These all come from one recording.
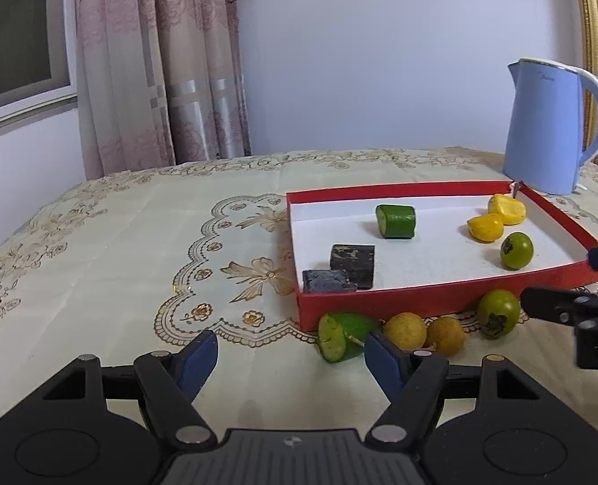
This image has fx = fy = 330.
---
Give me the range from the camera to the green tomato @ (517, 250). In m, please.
0.26 meters
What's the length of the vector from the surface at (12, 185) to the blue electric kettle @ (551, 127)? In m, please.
1.20 meters
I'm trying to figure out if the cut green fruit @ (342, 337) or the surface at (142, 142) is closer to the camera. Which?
The cut green fruit @ (342, 337)
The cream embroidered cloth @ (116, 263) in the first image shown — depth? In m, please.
0.33 meters
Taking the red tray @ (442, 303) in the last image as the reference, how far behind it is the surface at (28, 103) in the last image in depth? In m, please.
0.39 meters
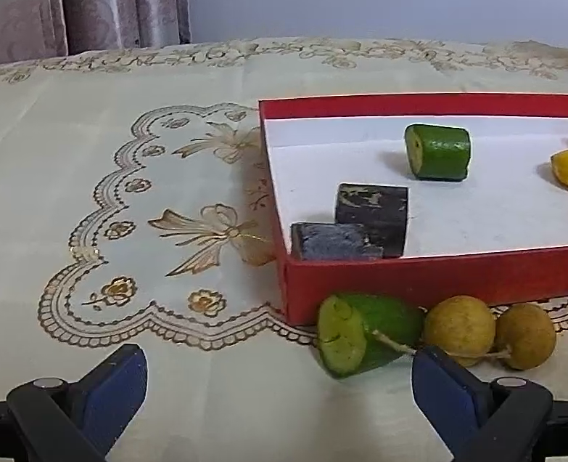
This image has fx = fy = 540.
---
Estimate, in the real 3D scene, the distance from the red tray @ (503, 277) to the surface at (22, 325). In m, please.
0.22 meters
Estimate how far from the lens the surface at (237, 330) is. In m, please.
0.23 meters
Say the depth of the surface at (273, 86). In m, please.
0.49 meters
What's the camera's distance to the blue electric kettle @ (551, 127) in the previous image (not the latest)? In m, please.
0.42 meters
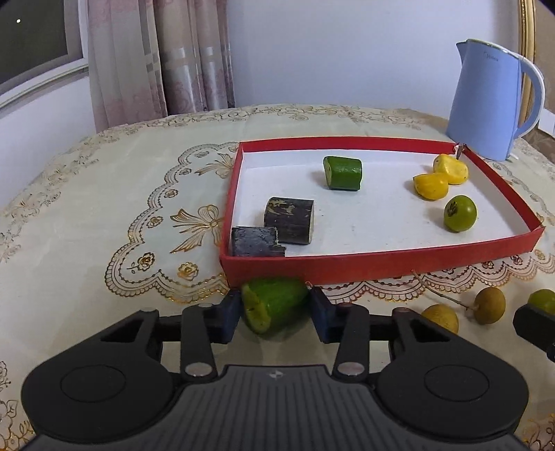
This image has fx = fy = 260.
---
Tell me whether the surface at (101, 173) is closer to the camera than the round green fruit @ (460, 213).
No
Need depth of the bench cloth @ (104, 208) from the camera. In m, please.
0.27 meters
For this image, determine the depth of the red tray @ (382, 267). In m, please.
0.16 meters
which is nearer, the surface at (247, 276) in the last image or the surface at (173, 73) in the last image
The surface at (247, 276) in the last image
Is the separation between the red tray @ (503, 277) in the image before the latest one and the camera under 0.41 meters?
Yes
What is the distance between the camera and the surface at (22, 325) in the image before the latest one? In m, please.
0.23 meters
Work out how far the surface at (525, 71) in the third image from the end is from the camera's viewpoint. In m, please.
0.42 meters
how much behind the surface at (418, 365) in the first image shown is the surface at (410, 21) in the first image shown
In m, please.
0.90 meters
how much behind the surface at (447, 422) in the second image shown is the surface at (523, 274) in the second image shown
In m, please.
0.11 meters
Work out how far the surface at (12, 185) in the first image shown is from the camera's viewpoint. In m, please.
0.63 meters
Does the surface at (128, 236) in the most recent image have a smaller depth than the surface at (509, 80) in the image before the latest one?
Yes
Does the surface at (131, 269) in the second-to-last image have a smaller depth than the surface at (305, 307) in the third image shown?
No
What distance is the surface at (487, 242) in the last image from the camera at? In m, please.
0.15 meters
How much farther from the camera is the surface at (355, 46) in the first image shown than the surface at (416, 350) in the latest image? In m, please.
1.03 meters
